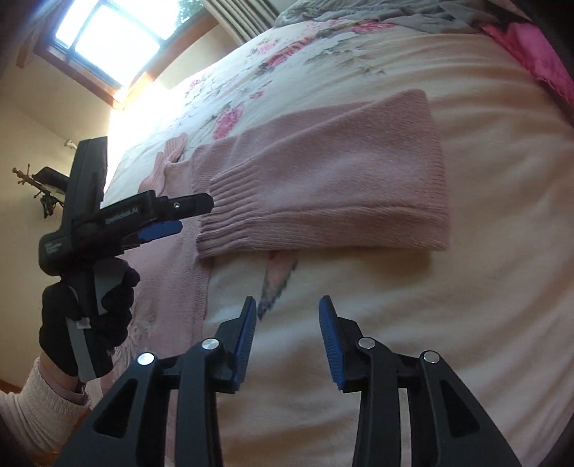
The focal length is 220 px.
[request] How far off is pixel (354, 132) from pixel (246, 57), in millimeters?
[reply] 746 mm
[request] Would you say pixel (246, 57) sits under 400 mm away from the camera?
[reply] Nope
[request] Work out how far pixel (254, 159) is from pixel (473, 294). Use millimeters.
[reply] 225 mm
